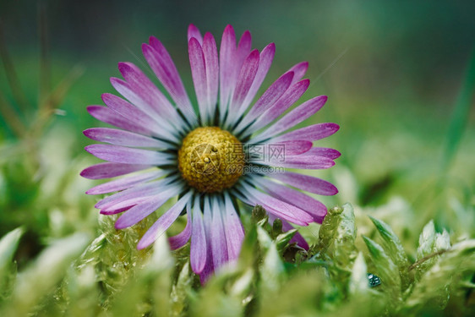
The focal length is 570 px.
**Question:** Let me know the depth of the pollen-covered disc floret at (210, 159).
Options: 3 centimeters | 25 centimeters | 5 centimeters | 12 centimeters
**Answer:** 5 centimeters

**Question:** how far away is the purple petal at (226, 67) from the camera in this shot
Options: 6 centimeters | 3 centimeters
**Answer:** 6 centimeters

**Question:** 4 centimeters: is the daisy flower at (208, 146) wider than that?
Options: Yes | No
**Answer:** No

